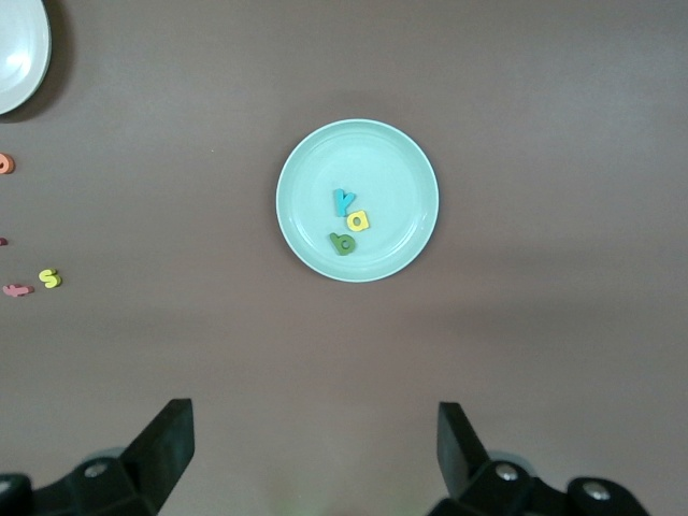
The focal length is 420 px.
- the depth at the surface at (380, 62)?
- 49.3 cm
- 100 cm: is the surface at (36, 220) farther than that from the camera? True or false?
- false
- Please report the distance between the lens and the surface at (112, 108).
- 50.8 cm
